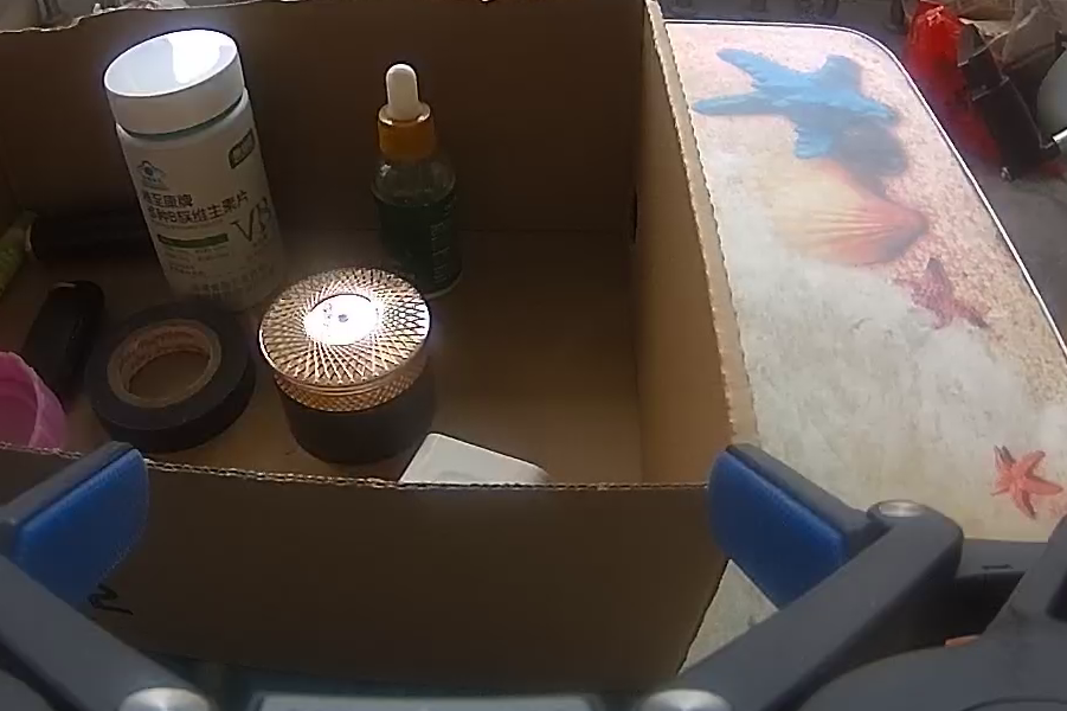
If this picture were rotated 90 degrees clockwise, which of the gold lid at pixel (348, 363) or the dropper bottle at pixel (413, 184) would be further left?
The gold lid.

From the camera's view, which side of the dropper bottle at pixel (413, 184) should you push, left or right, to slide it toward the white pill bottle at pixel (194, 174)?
Right.

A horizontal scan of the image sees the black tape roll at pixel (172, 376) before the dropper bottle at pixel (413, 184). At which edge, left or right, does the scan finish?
Right.

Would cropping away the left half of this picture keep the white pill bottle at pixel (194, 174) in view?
No.

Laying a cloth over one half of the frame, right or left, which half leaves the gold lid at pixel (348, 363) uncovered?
Right.

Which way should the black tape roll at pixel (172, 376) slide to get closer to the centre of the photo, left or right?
Right.

